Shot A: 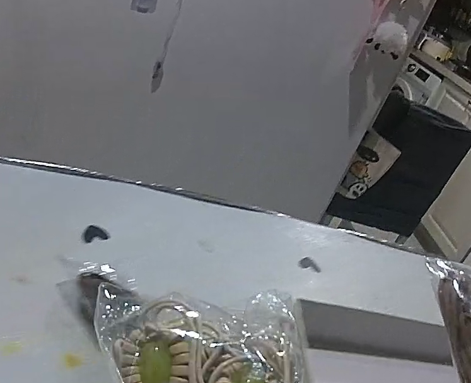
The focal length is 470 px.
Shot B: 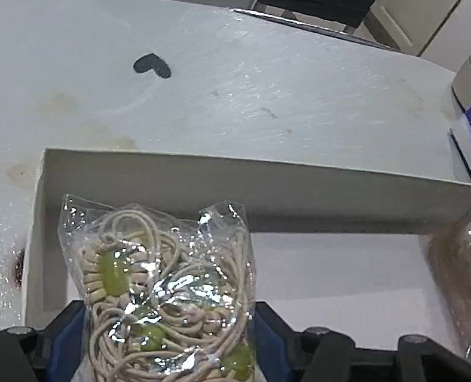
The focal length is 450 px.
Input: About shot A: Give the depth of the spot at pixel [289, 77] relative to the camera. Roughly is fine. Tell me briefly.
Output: Around 120 cm.
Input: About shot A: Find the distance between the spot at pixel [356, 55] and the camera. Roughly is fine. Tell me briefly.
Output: About 118 cm.
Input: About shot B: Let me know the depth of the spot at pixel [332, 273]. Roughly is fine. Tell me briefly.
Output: Roughly 27 cm from the viewpoint.
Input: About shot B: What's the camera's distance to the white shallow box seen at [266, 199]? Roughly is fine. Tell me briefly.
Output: Roughly 25 cm from the viewpoint.
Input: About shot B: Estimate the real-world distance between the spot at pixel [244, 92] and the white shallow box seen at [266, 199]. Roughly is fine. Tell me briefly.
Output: Around 12 cm.
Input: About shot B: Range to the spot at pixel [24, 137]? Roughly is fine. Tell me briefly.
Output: Somewhere near 24 cm.
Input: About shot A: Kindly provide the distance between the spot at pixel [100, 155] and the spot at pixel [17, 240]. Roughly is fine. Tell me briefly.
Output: Best guess: 82 cm.
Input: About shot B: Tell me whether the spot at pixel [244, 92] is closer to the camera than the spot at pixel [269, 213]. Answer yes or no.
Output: No
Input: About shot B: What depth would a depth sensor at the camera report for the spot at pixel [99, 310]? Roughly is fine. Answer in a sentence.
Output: It's about 14 cm away.
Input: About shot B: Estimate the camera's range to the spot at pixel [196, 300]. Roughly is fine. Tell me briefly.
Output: 15 cm or so.
